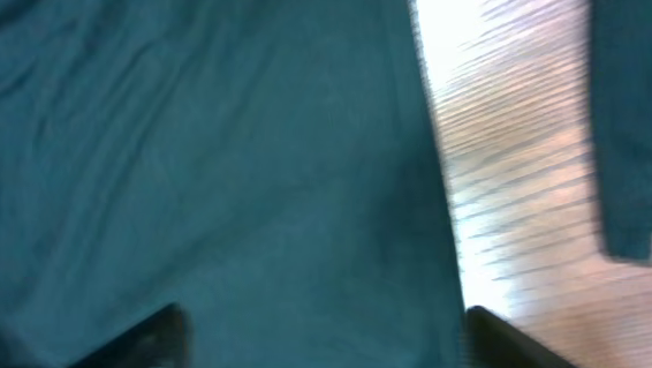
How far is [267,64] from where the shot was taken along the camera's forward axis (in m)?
0.210

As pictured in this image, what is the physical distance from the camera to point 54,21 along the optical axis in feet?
0.772

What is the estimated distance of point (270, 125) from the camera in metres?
0.220

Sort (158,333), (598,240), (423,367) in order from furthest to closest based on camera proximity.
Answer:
(423,367), (598,240), (158,333)

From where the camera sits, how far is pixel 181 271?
26.8 centimetres

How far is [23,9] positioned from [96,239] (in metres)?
0.161

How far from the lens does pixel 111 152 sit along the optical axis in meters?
0.254

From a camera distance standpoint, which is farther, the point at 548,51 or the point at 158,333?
the point at 548,51

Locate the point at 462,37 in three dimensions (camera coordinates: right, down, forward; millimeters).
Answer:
(67, -72, 183)

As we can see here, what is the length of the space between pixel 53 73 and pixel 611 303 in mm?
366

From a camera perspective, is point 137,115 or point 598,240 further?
point 137,115

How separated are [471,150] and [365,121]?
2.28 inches

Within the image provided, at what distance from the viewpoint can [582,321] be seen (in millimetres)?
206

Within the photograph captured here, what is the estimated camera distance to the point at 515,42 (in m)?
0.178

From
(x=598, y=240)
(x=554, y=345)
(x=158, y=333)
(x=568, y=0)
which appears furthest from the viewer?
(x=554, y=345)

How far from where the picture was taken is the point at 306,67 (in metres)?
0.206

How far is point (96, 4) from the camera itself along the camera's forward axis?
0.738 ft

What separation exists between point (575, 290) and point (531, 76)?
11.8 centimetres

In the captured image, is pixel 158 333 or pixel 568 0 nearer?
pixel 158 333

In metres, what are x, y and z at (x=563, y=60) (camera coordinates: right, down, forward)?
(0.112, -0.058, 0.175)

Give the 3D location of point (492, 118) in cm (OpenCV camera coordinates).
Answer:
(8.4, -3.3, 19.0)

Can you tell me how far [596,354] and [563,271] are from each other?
0.055m

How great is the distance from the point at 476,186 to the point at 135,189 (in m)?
0.221
